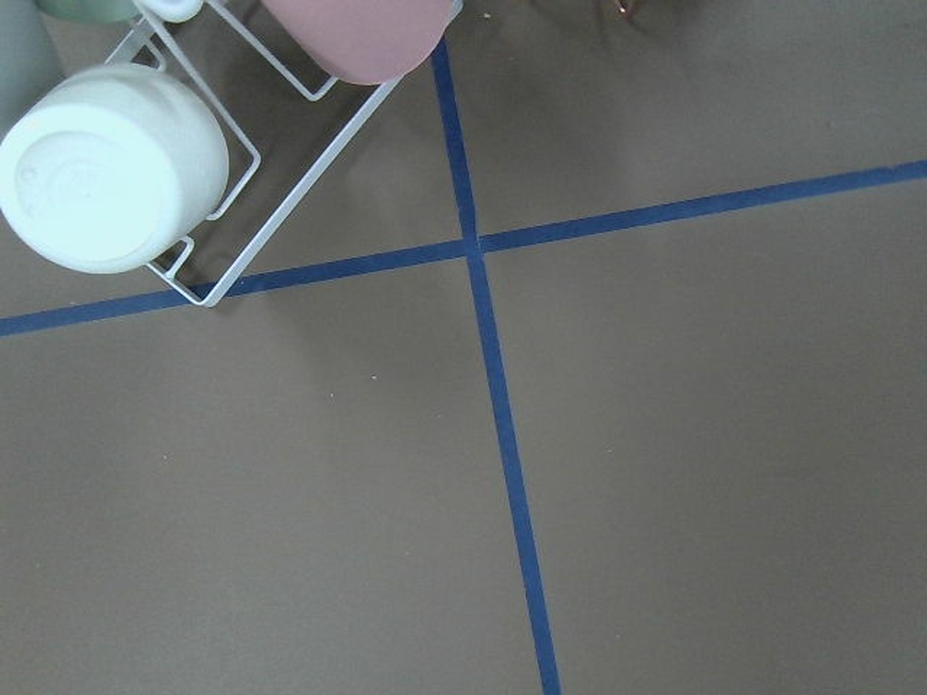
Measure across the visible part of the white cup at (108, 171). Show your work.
Real size ≈ 8.5 cm
Edges: (25, 243), (196, 96)
Apparent size = √((196 − 25)² + (243 − 96)²) = 225 px
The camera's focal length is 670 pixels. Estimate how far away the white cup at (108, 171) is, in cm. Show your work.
Distance from the camera = focal length × real size / apparent size = 670 × 8.5 / 225 = 25.3 cm
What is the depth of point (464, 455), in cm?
37.0
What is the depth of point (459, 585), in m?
0.369
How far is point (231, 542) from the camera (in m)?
0.374
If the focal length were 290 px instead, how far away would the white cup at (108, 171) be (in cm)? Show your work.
Distance from the camera = focal length × real size / apparent size = 290 × 8.5 / 225 = 11.0 cm
